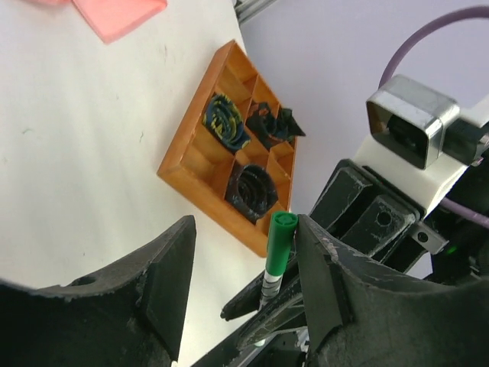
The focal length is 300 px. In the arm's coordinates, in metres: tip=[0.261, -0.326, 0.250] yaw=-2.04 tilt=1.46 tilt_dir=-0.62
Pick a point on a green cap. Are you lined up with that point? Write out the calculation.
Green cap: pixel (284, 222)
Where the gripper would land if lowered straight down: (244, 221)
Gap right in the picture ≈ 0.002 m
Gap up in the picture ≈ -0.006 m
Picture right, in the arm's axes = (cos(yaw), sin(yaw)) = (cos(-2.04), sin(-2.04)) = (-0.452, -0.892)
Picture up, in the arm's axes = (-sin(yaw), cos(yaw)) = (0.892, -0.452)
Move = gap right × picture right + gap up × picture up = 0.002 × (-0.452, -0.892) + (-0.006) × (0.892, -0.452) = (-0.006, 0.001) m
New position = tip + move = (0.261, -0.326) + (-0.006, 0.001) = (0.255, -0.325) m
Distance to move = √((-0.006)² + 0.001²) = 0.006 m
Lined up (within 0.02 m)? 0.006 < 0.02, so yes
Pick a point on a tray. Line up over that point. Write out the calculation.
Tray: pixel (202, 185)
Where the gripper would land if lowered straight down: (244, 221)
Gap right in the picture ≈ 0.140 m, ignoring height (the point only appears left of the landing spot because of the viewpoint)
Gap up in the picture ≈ 0.140 m
Picture right, in the arm's axes = (cos(yaw), sin(yaw)) = (cos(-2.04), sin(-2.04)) = (-0.452, -0.892)
Picture up, in the arm's axes = (-sin(yaw), cos(yaw)) = (0.892, -0.452)
Move = gap right × picture right + gap up × picture up = 0.140 × (-0.452, -0.892) + 0.140 × (0.892, -0.452) = (0.062, -0.188) m
New position = tip + move = (0.261, -0.326) + (0.062, -0.188) = (0.323, -0.514) m
Distance to move = √(0.062² + (-0.188)²) = 0.198 m
Lined up before moving (within 0.02 m)? 0.198 ≥ 0.02, so no
